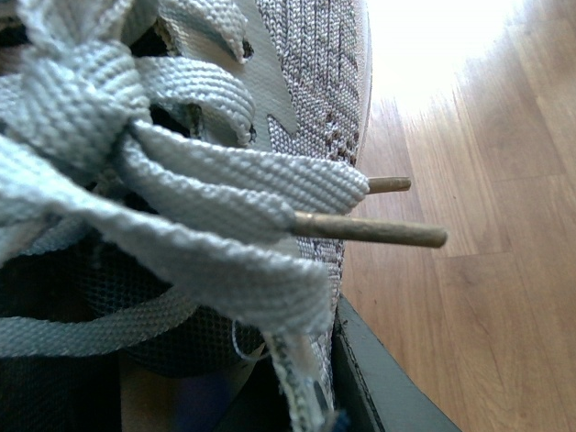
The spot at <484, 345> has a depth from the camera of 20 in.
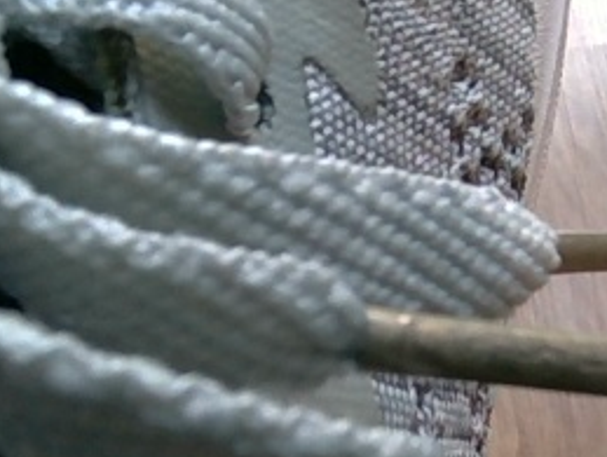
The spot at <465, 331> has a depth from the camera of 3 in.
